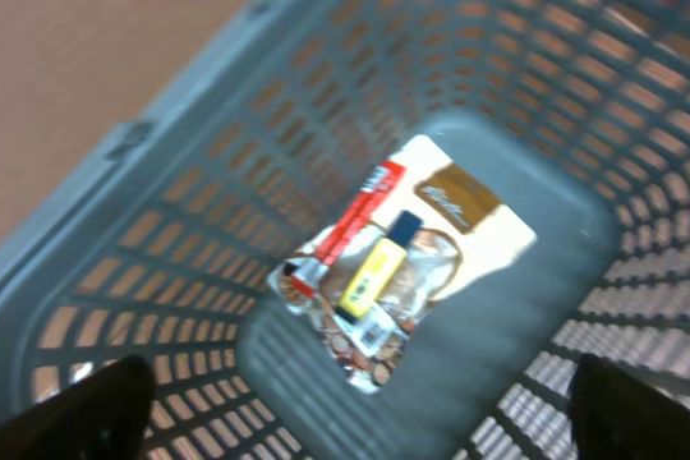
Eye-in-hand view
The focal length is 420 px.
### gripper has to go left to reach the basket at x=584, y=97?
No

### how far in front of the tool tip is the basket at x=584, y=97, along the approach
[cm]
25.9 cm

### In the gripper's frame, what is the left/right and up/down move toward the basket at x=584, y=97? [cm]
Right by 17.7 cm, up by 2.5 cm

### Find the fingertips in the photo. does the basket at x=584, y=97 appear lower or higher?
Higher

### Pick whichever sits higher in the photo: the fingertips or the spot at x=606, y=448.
The fingertips

